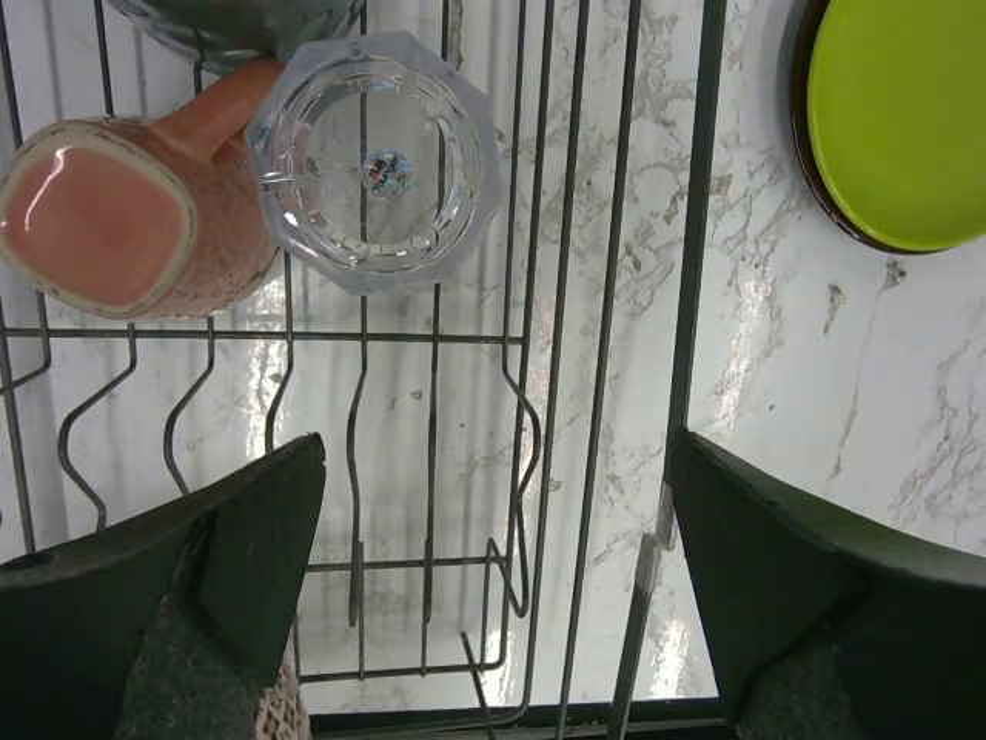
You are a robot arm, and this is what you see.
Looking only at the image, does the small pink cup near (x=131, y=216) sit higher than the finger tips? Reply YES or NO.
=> YES.
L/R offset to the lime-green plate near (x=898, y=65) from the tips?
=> 19.0 centimetres to the right or so.
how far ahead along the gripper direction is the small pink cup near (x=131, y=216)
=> 4.3 centimetres.
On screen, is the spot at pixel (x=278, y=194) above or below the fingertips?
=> In the camera image, the spot at pixel (x=278, y=194) is above the fingertips.
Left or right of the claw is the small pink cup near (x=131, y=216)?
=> Looks like left.
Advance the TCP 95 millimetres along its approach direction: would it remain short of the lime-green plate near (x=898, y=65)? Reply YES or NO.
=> YES.
